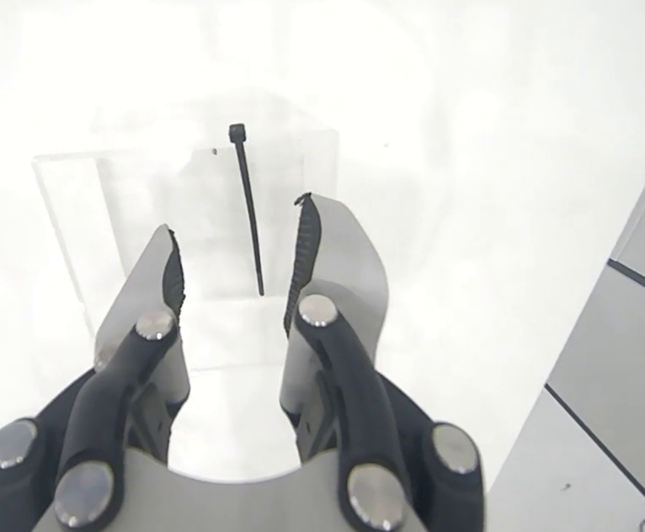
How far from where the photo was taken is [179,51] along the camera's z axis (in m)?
0.12

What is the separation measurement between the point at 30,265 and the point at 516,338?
25.7cm

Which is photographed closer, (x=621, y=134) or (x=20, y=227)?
(x=20, y=227)

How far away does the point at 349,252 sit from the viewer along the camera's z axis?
0.342 feet

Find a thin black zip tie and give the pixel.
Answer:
(248,215)

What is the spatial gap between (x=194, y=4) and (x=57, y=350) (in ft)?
0.60

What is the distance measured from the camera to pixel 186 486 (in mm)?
61

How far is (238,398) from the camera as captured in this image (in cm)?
22.8

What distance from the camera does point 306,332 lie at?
86 mm

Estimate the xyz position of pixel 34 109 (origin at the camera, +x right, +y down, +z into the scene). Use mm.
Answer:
(-110, -60, 122)

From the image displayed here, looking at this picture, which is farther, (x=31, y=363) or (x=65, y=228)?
(x=31, y=363)

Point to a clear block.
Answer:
(72, 231)

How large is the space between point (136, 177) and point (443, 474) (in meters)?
0.14

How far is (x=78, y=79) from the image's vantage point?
0.12 m

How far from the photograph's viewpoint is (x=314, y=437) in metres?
0.08

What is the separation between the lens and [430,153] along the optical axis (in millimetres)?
165

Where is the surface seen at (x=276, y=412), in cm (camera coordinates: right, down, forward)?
(-3.1, 9.0, 24.0)

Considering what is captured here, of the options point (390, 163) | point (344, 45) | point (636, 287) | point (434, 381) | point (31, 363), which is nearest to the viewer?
point (344, 45)

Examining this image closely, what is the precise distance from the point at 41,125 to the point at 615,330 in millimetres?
1047
